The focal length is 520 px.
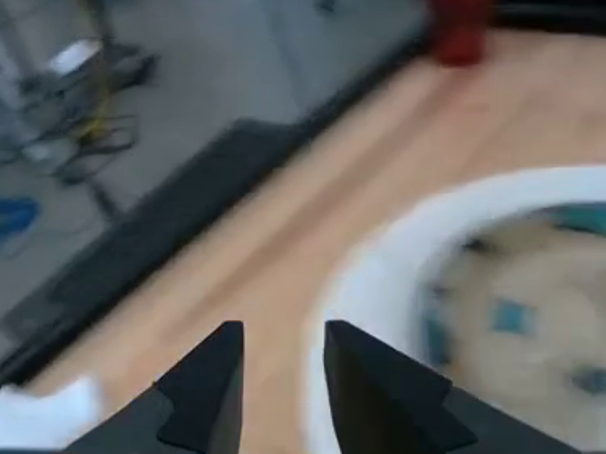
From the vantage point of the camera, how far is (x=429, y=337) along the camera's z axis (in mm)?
311

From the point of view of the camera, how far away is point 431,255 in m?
0.392

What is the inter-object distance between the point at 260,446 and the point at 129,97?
2580 millimetres

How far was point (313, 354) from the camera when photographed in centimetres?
34.1

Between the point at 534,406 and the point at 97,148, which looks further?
the point at 97,148

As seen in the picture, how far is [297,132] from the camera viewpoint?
1.723ft

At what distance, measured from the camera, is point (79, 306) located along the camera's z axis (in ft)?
1.265

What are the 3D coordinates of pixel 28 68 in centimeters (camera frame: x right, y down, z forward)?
(-145.3, -84.3, 263.6)

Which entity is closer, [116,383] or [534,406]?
[534,406]

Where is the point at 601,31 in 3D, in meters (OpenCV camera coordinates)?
(0.308, -0.203, 0.595)

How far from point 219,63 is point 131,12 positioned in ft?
4.373

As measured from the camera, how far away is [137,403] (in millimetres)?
66

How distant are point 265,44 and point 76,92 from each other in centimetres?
102.2

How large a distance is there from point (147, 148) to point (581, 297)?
6.830ft

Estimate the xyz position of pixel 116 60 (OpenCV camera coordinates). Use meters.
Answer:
(-1.011, -0.903, 2.765)

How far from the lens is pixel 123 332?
1.254 ft

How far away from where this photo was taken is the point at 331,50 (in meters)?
2.580

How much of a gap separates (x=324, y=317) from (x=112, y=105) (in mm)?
2517

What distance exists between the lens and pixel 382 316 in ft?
1.169

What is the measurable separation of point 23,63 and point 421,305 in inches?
113.02

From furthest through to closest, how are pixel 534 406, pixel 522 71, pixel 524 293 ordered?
pixel 522 71 → pixel 524 293 → pixel 534 406

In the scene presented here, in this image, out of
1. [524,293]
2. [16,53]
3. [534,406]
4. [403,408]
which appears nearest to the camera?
[403,408]

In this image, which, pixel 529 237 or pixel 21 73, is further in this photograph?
pixel 21 73
